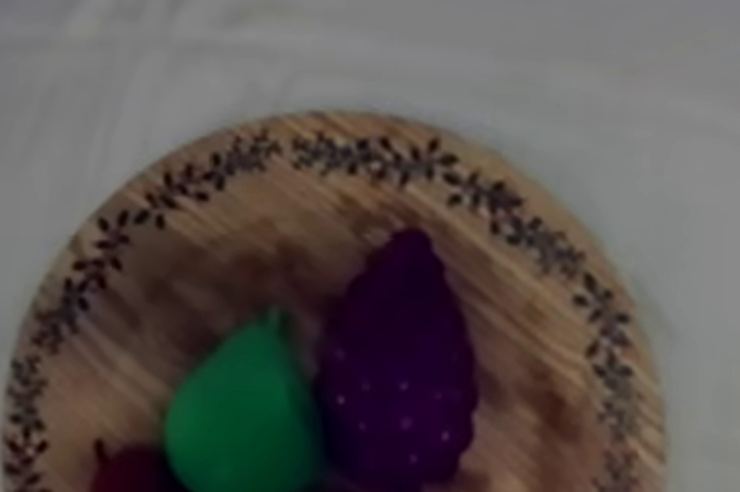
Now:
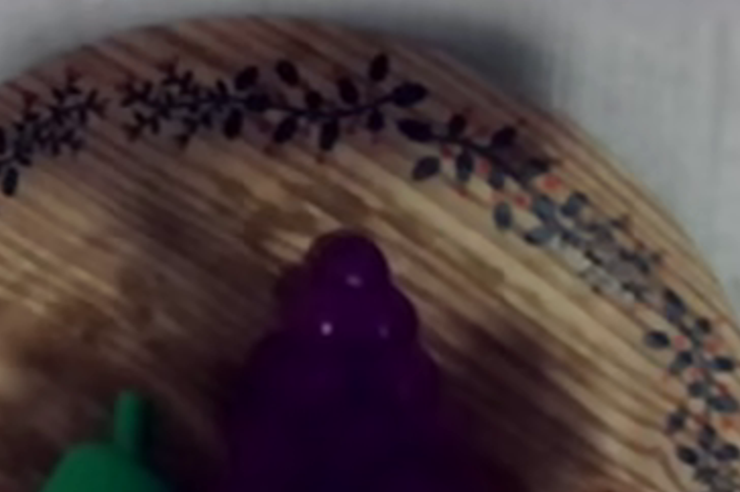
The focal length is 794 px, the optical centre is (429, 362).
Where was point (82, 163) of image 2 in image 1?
[264, 178]
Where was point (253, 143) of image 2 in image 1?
[362, 178]
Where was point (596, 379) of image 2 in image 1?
[544, 322]
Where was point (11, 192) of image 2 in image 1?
[220, 188]
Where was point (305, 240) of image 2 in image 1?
[386, 234]
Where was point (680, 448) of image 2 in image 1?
[594, 366]
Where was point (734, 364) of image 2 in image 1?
[628, 319]
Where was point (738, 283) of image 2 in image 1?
[636, 281]
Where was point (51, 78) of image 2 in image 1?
[253, 131]
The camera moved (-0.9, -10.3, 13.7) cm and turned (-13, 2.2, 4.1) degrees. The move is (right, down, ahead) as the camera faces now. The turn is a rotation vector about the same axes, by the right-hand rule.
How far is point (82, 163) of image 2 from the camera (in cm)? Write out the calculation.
Match in image 1: (264, 178)
Lens distortion: too large to triangulate
Depth ≈ 18.0 cm
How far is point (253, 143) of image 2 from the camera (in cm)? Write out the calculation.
Match in image 1: (362, 178)
Lens distortion: too large to triangulate
Depth ≈ 18.3 cm
